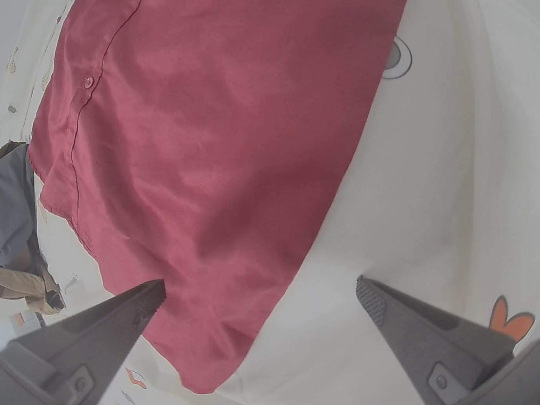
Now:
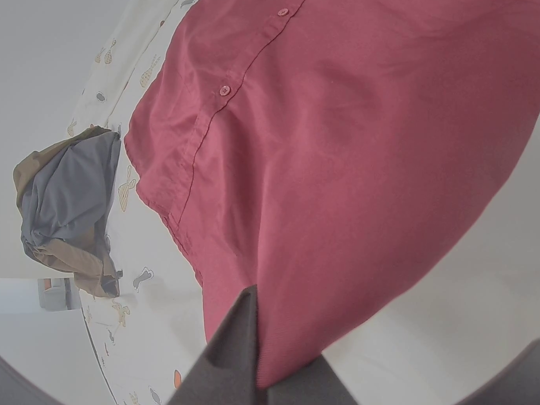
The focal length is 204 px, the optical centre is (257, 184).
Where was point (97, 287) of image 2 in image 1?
[45, 305]
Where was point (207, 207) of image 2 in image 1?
[88, 202]
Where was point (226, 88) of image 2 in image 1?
[90, 80]
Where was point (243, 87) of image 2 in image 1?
[103, 76]
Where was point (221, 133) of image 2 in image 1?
[85, 128]
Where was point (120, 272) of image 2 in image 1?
[58, 284]
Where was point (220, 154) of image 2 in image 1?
[87, 148]
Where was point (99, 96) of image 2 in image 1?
[11, 108]
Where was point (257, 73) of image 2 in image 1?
[112, 58]
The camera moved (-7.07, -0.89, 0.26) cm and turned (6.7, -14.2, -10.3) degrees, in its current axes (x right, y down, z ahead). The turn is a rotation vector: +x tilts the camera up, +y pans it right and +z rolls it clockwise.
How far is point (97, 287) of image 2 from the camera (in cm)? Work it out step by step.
Same point in image 1: (45, 305)
Lens distortion: too large to triangulate
Depth ~ 32.7 cm
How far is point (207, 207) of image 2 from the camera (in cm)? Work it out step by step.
Same point in image 1: (88, 202)
Lens distortion: too large to triangulate
Depth ~ 18.3 cm
